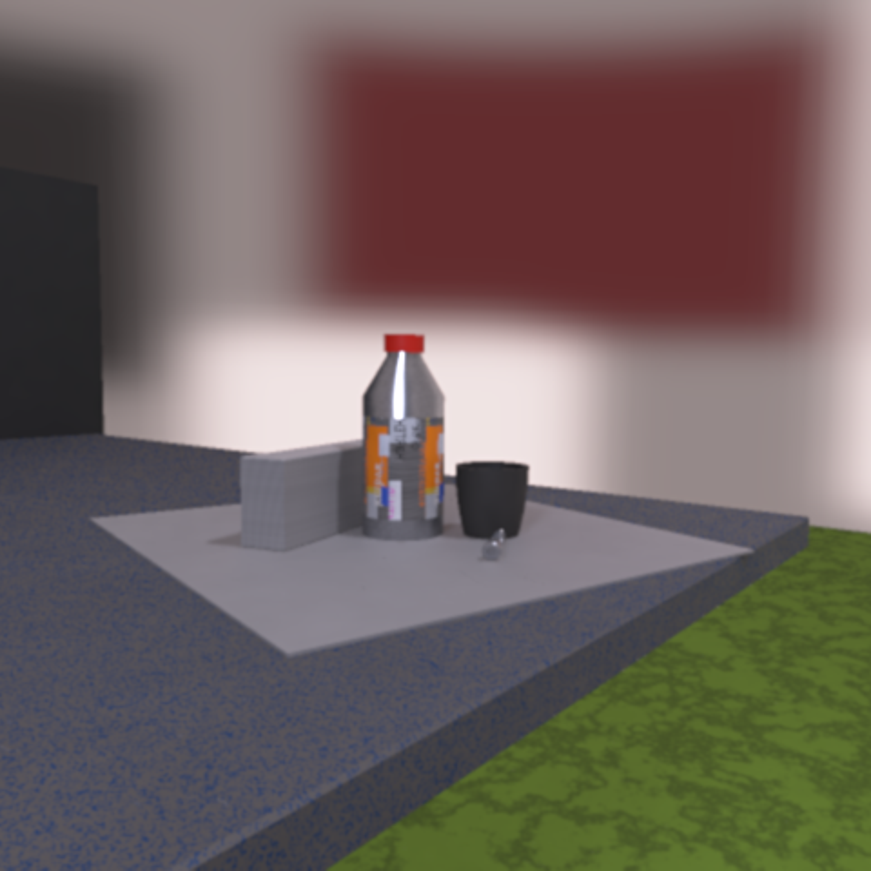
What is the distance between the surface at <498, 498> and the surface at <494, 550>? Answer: 0.060 m.
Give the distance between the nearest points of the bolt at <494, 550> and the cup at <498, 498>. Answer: 0.012 m.
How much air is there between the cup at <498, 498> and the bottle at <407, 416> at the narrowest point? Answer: 0.008 m.
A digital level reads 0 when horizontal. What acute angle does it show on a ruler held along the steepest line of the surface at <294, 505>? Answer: 90°.
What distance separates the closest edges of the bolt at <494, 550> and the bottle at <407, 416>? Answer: 0.047 m.
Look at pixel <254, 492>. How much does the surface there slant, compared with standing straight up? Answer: 0°.
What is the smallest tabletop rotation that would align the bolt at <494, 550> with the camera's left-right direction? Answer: 79°.
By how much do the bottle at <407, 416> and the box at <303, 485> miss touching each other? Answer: 0.009 m.
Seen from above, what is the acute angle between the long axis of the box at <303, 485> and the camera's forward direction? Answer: 26°.
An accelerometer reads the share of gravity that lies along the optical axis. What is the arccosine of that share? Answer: 85°.
